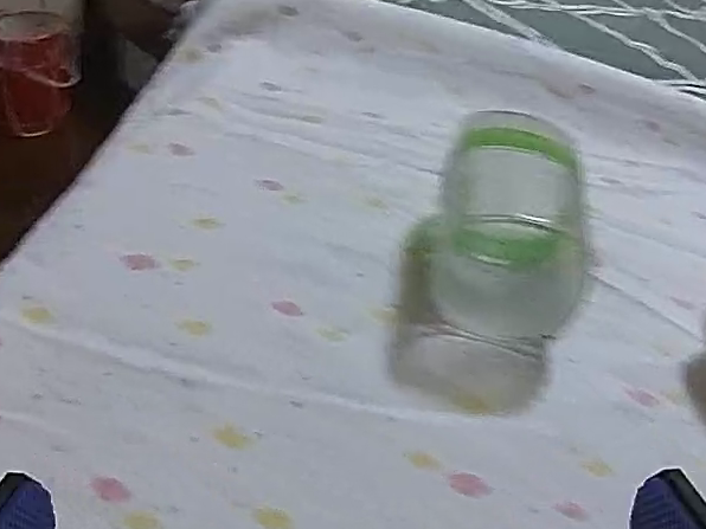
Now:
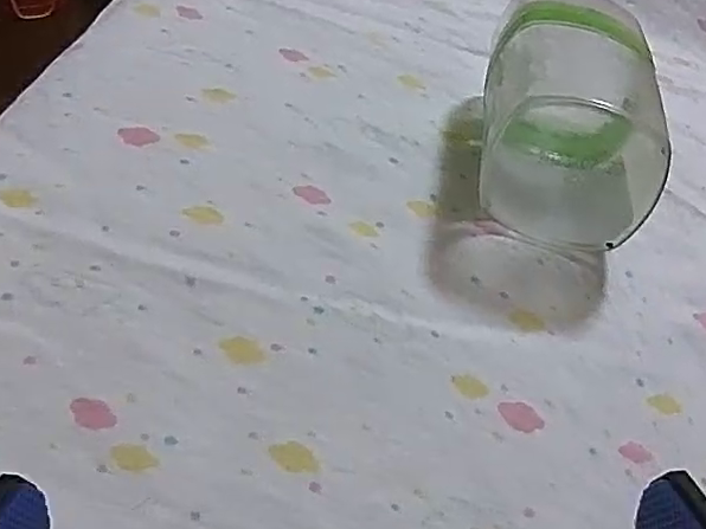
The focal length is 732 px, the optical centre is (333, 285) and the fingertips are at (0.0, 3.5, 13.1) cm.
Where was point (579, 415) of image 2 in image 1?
[521, 481]
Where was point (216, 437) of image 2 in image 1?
[209, 505]
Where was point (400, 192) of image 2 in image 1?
[364, 301]
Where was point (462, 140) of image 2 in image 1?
[418, 253]
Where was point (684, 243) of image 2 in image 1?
[621, 328]
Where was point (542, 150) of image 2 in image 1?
[489, 257]
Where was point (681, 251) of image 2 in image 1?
[618, 335]
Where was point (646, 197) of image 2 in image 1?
[575, 294]
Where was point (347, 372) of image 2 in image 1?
[318, 451]
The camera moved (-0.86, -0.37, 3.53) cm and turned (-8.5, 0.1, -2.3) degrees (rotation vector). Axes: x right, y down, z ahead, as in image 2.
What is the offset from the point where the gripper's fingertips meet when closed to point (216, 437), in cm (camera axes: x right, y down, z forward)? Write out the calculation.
Same point in image 1: (209, 505)
Lens distortion: too large to triangulate
Depth by eye: about 14.5 cm
Right of the camera = (x - centre x) * depth / focal length = (216 - 333) * 14.5 / 732 = -2.3 cm
Down from the camera = (y - centre y) * depth / focal length = (437 - 285) * 14.5 / 732 = 3.0 cm
Offset = (right, down, depth) - fingertips = (-2.3, 3.0, 14.5) - (0.0, 3.5, 13.1) = (-2.3, -0.5, 1.4) cm
Between the fingers? no
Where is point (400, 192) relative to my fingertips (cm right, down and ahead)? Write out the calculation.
Same point in image 1: (364, 301)
Lens distortion: small
Corrected for the turn = (364, 301) rotated by (8.5, -0.1, 2.3) degrees = (364, 193)
Parallax in x = 364 - 400 = -36 px
Pixels from centre = 364 - 333 = 31 px
Depth = (focal length * move right - pixels from centre * move ahead) / parallax = (732 * (-0.86) - 31 * 3.53) / (-36) = (-629.52 - 109.43) / (-36) = -738.95 / (-36) = 20.5 cm
Right of the camera = (x - centre x) * depth / focal length = (400 - 333) * 20.5 / 732 = 1.9 cm
Down from the camera = (y - centre y) * depth / focal length = (192 - 285) * 20.5 / 732 = -2.6 cm
Offset = (right, down, depth) - fingertips = (1.9, -2.6, 20.5) - (0.0, 3.5, 13.1) = (1.9, -6.1, 7.4) cm
Between the fingers? no
